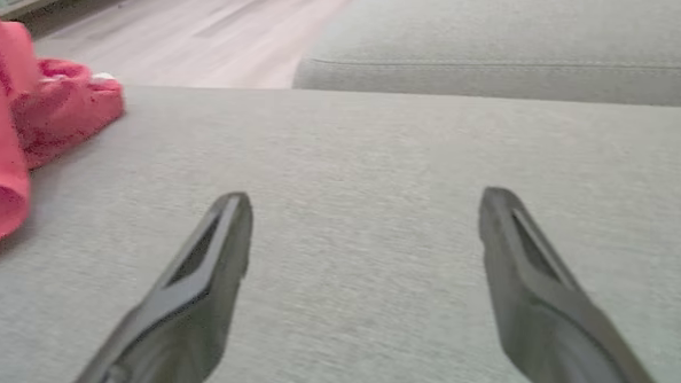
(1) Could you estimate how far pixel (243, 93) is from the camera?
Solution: 0.447 meters
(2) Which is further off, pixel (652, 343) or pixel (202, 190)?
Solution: pixel (202, 190)
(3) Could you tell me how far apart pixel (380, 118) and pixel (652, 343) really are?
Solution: 0.216 meters
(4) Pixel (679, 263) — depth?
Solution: 0.199 meters
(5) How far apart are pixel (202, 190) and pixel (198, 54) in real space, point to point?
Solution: 1.541 meters
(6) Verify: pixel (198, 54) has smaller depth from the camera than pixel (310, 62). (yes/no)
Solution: no
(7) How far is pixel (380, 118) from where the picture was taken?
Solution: 0.355 meters
